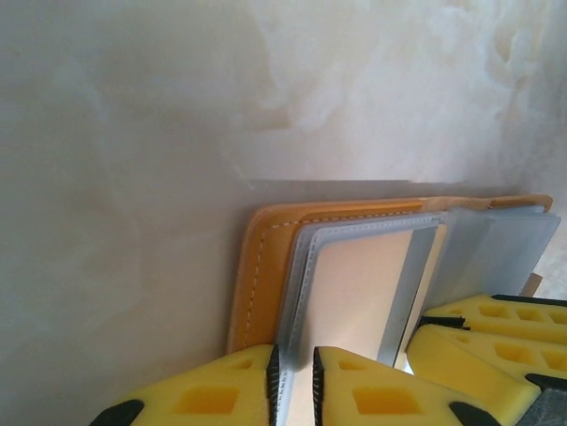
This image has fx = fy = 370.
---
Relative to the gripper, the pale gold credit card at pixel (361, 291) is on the right.
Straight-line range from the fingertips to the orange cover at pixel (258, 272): 3.0 centimetres.
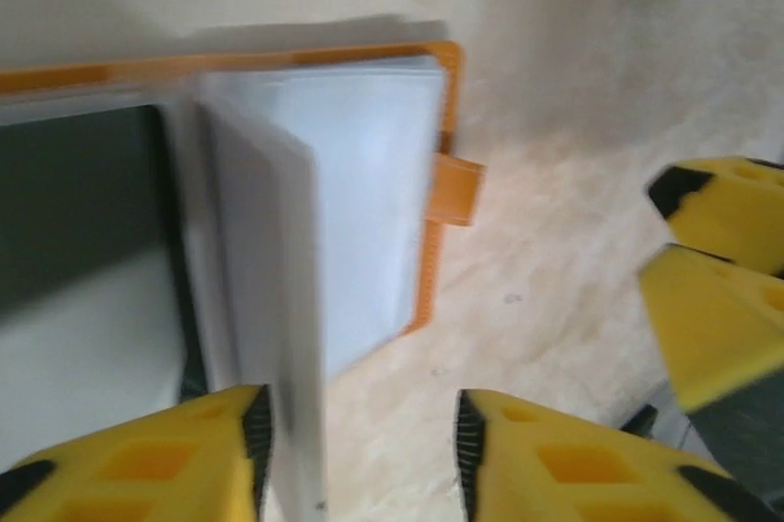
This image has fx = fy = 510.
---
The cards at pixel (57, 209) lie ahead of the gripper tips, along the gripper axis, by 1.7 centimetres.
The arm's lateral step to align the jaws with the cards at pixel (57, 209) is 5.8 centimetres left.
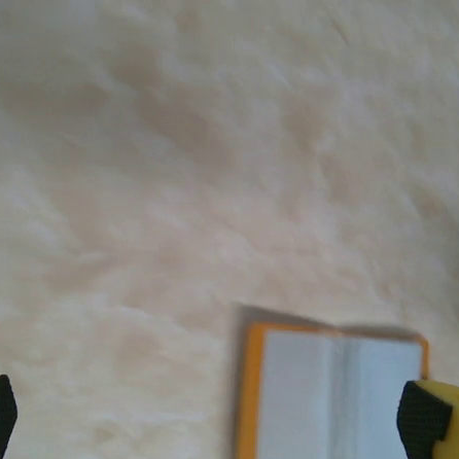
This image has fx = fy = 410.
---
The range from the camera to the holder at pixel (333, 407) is 27.4 centimetres.
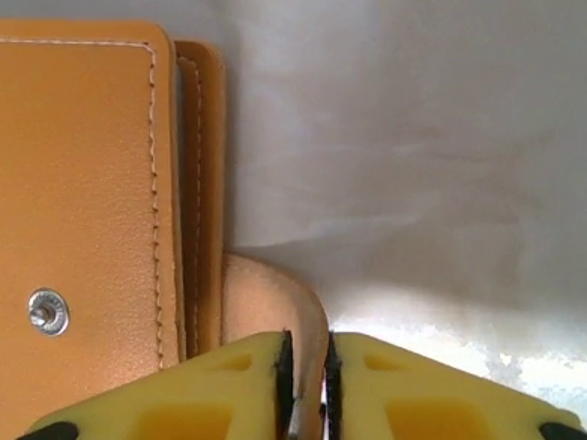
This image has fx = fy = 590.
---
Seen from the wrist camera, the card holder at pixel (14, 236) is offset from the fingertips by 5.3 centimetres left.
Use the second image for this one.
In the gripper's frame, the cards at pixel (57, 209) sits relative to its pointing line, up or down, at 3.3 centimetres up.
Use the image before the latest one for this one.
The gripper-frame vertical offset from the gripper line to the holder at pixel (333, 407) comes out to 14.4 centimetres down.
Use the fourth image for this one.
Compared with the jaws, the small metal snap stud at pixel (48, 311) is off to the left.
